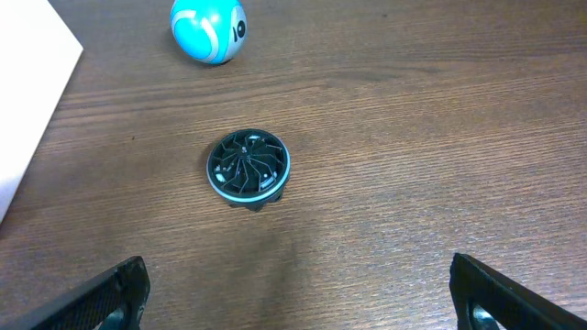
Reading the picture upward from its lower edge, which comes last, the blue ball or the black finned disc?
The blue ball.
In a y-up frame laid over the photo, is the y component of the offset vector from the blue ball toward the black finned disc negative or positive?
Negative.
